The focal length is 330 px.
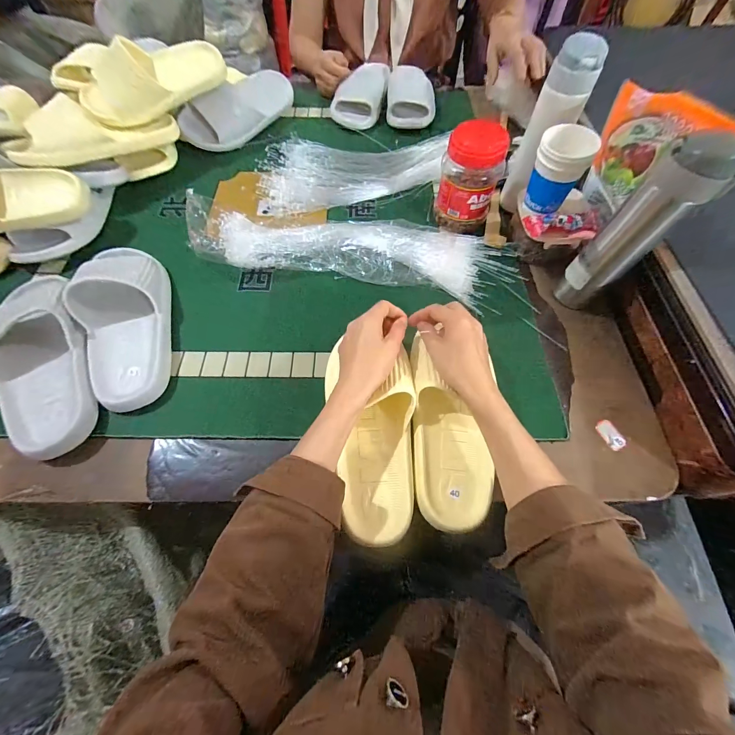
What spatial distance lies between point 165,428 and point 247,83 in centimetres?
72.2

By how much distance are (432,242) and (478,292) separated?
4.27 inches

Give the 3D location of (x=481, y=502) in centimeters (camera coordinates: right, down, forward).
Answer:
(12.2, 14.5, 34.9)

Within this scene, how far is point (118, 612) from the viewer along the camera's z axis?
1.241 ft

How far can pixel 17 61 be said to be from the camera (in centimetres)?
107.5

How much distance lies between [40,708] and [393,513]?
0.42m

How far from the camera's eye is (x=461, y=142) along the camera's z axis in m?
0.48

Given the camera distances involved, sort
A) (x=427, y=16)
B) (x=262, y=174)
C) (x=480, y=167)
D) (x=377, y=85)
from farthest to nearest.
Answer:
(x=427, y=16)
(x=377, y=85)
(x=262, y=174)
(x=480, y=167)

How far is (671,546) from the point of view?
100.3 centimetres

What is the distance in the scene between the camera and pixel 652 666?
20.2cm

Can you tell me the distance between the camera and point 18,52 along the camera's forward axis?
1.09 m

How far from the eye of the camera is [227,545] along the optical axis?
0.871 feet

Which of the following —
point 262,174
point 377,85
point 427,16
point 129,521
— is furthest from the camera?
point 427,16

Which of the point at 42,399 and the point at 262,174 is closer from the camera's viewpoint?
the point at 42,399

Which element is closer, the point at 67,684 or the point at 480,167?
the point at 67,684

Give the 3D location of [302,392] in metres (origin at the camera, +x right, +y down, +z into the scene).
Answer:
(-0.088, 0.034, 0.438)

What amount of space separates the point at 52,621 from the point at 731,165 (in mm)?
849

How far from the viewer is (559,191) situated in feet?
1.55

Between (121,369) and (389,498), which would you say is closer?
(389,498)

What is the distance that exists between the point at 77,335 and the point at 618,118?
77.7cm

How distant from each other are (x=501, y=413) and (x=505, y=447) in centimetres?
3.2

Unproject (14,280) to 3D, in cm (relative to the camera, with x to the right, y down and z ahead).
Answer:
(-59.0, -14.5, 54.3)

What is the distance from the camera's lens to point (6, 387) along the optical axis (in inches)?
16.32
